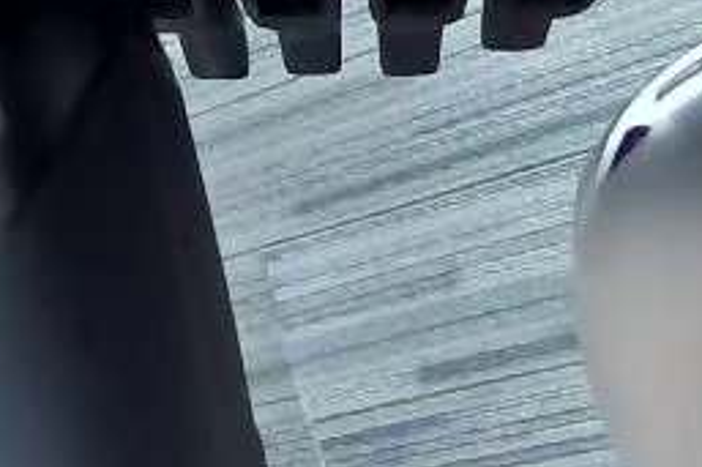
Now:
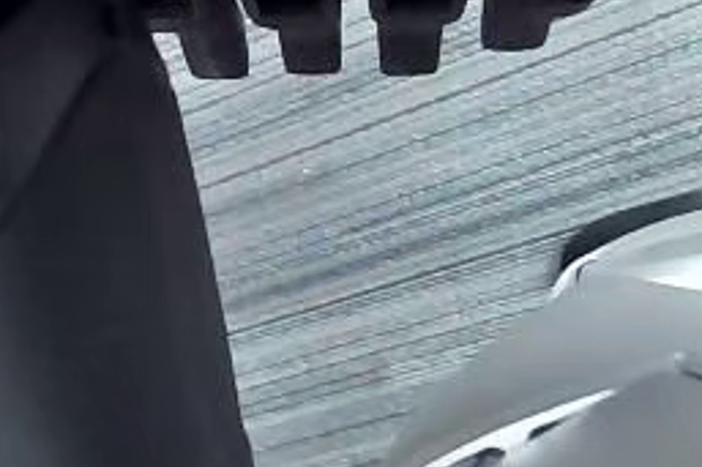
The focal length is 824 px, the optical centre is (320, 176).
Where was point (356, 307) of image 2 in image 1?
[430, 206]
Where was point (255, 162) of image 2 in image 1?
hidden
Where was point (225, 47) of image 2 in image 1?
on the gripper
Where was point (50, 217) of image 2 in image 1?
on the gripper
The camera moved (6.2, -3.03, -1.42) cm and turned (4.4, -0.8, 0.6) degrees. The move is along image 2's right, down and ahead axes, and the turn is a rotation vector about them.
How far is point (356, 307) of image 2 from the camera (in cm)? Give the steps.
Same point in image 1: (430, 206)
Lens distortion: small
Without the rotation = (430, 206) rotated by (-4.4, 0.8, -0.6) degrees = (443, 269)
Disparity in x = 443 - 356 = 87 px
Pixels from centre = 443 - 320 = 123 px
Depth = (focal length × move right - pixels from centre × move ahead) / disparity = (824 × 6.2 - 123 × (-1.42)) / 87 = (5108.8 - (-174.66)) / 87 = 5283.46 / 87 = 60.7 cm
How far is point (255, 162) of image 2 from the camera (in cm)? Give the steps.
Same point in image 1: hidden, so can't triangulate
Depth ≈ 63.8 cm
